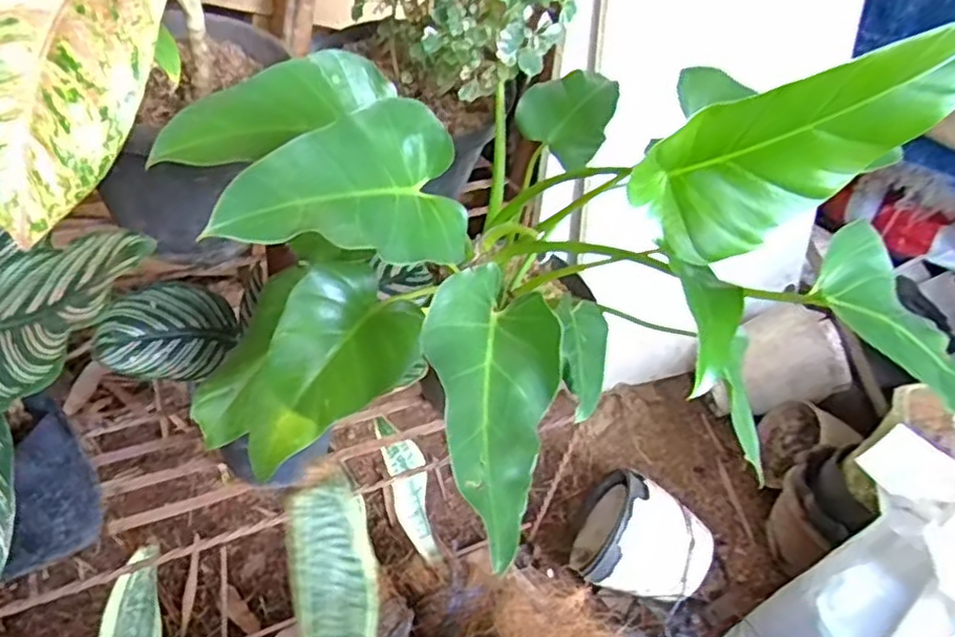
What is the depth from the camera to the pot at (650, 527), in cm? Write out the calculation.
Edges: (582, 516), (711, 568)
Real size across the view ≈ 20.5 cm
Size in pixels = √((711 − 582)² + (568 − 516)²) = 139 px
Focal length ≈ 700 px
Distance from the camera = focal length × real size ÷ size in pixels = 700 × 20.5 ÷ 139 = 103.2 cm
